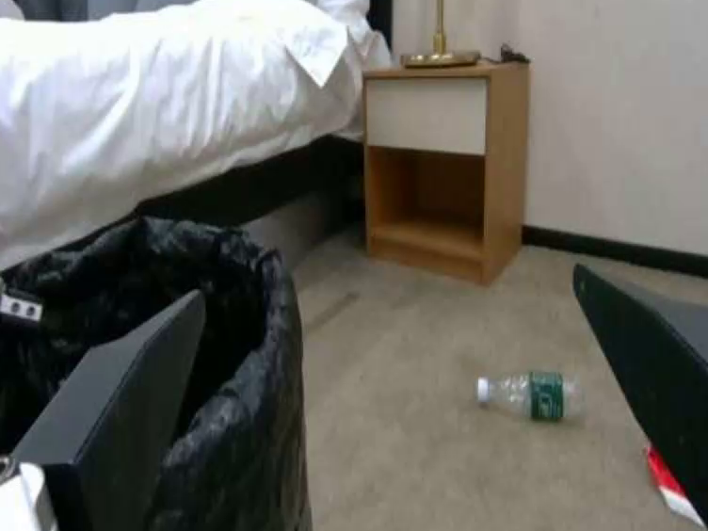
[request] What's the depth of pixel (345, 367) in this frame in m? A rough figure will do.
[reply] About 1.00 m
[request] Is pixel (425, 302) more distant from the camera than 2 m? Yes or no?
[reply] No
[request] Give the depth of pixel (499, 43) relative to the camera. I need it in m. A rough figure will do.
[reply] About 1.41 m
[request] What's the z-distance of pixel (279, 29) from the camera in m? A rough figure will do.
[reply] About 1.14 m
[request] Let me know the depth of pixel (283, 36). I need it in m. A rough figure will do.
[reply] About 1.13 m
[request] Along the viewing direction, how far away is pixel (83, 53) in m? A rough figure will do.
[reply] About 0.77 m
[request] So how far is pixel (283, 36) from pixel (612, 408) in m? A rough figure will do.
[reply] About 0.94 m
